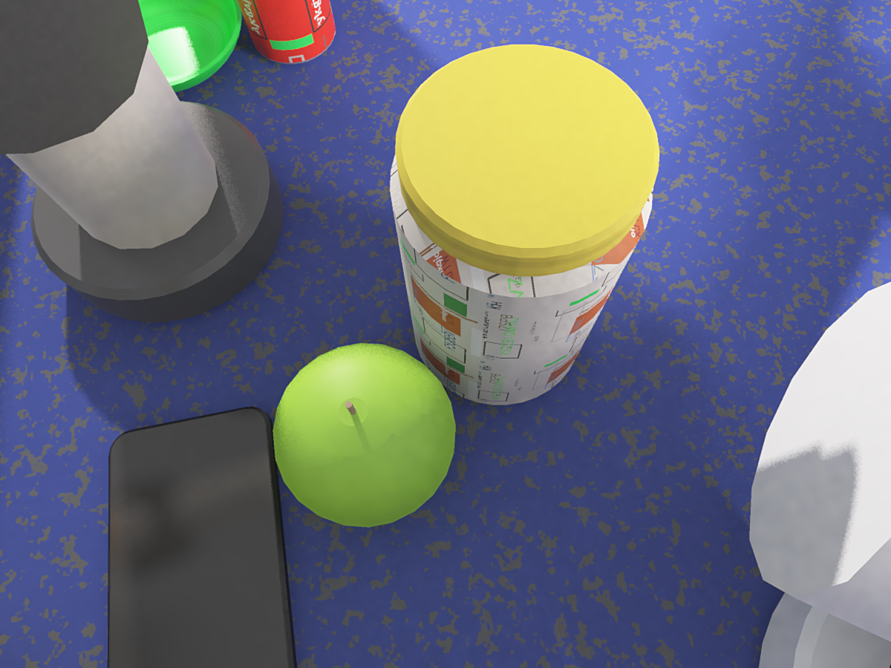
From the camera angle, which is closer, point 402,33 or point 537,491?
point 537,491

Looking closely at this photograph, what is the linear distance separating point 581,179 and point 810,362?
13.3 centimetres

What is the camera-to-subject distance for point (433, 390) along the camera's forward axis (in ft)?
0.805

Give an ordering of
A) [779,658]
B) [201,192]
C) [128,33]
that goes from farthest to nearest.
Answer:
1. [201,192]
2. [779,658]
3. [128,33]

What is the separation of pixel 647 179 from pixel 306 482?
159 mm

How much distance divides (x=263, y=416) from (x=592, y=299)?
0.171m

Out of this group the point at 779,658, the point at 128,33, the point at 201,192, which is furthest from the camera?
the point at 201,192

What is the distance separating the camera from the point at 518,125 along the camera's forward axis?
0.182m

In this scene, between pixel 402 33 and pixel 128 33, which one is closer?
pixel 128 33

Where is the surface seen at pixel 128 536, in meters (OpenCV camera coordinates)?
(-0.141, 0.090, 0.271)

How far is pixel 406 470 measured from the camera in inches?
9.01

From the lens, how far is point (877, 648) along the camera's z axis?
22.6cm

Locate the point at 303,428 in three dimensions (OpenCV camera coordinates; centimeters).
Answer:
(-5.4, 3.6, 22.9)

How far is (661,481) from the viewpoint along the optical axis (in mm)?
285

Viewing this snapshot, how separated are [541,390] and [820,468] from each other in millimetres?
120

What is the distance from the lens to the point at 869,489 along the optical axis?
0.545ft

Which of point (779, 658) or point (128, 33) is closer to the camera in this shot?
point (128, 33)

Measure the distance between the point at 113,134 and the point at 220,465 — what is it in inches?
5.82

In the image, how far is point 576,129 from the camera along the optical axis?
18.1 cm

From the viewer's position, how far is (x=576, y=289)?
184 millimetres

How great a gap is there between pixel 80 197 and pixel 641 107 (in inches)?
8.89

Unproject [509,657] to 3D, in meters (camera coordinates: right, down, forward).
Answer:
(0.027, 0.137, 0.258)

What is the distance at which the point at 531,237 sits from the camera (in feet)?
0.548
